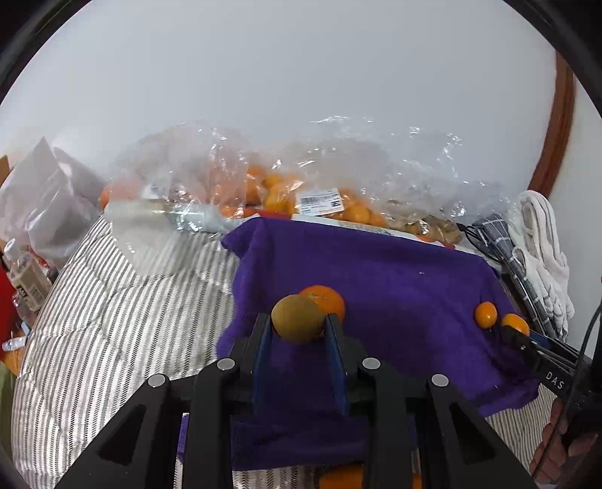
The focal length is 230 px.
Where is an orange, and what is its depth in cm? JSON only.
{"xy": [327, 298], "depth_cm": 17.4}
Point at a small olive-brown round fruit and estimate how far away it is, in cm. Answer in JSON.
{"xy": [297, 319], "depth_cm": 11.3}
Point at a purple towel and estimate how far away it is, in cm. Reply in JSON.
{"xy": [412, 296], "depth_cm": 23.2}
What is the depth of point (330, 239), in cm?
23.9
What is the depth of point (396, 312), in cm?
21.2
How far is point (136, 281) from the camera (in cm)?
19.0
